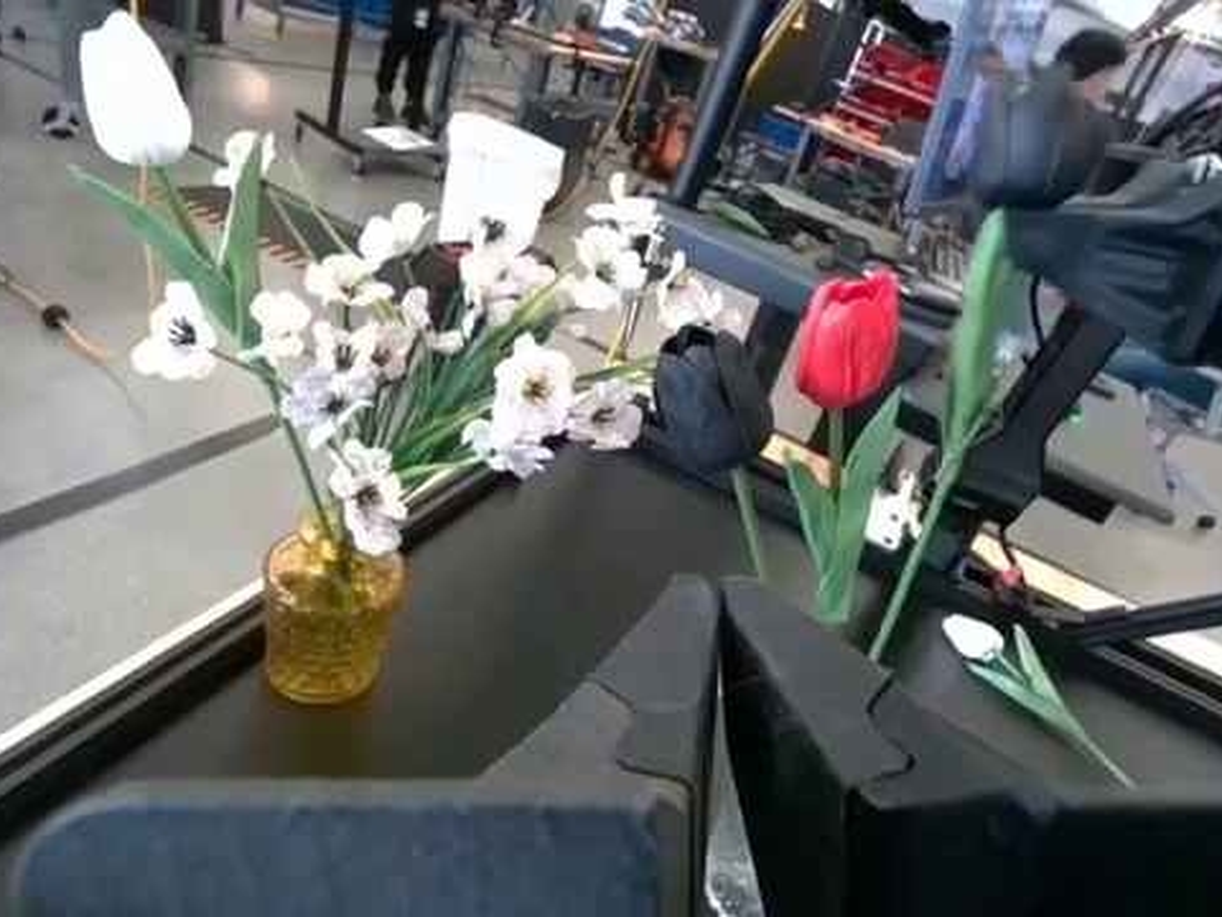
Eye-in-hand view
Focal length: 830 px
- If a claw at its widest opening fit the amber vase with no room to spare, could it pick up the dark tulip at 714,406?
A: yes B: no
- A: yes
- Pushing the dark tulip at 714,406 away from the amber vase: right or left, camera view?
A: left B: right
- B: right
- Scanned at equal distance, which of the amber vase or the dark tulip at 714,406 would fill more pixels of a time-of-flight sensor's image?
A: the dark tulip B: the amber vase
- B: the amber vase
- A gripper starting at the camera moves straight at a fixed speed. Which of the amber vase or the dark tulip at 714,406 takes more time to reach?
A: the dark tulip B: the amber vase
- B: the amber vase
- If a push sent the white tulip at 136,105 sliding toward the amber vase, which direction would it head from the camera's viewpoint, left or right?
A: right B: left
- A: right
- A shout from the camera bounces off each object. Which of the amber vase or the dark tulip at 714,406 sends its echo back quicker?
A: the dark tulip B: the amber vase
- A: the dark tulip
